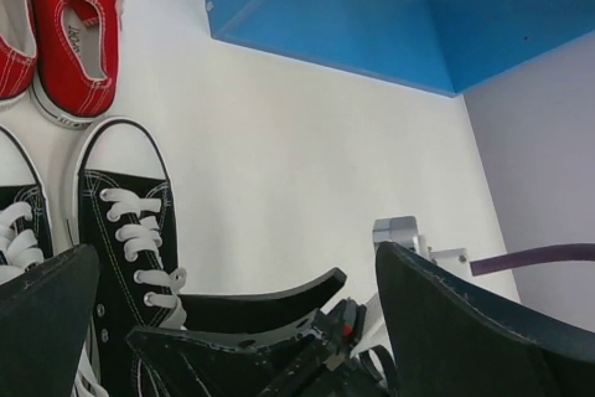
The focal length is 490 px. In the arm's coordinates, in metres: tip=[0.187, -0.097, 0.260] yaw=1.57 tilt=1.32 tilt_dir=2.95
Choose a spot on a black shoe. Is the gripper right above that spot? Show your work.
Black shoe: pixel (119, 197)
Going straight down, the gripper lands at: (27, 330)
Error right in the image ≈ 0.037 m
Error up in the image ≈ 0.090 m
Image right, in the arm's axes = (cos(yaw), sin(yaw)) = (cos(1.57), sin(1.57)) = (0.001, 1.000)
Image up, in the arm's axes = (-sin(yaw), cos(yaw)) = (-1.000, 0.001)
Move = error right × image right + error up × image up = 0.037 × (0.001, 1.000) + 0.090 × (-1.000, 0.001) = (-0.090, 0.037) m
Goal = tip + move = (0.187, -0.097) + (-0.090, 0.037) = (0.097, -0.060) m
Distance to move = √((-0.090)² + 0.037²) = 0.097 m
Lined up (within 0.02 m)? 0.097 ≥ 0.02, so no
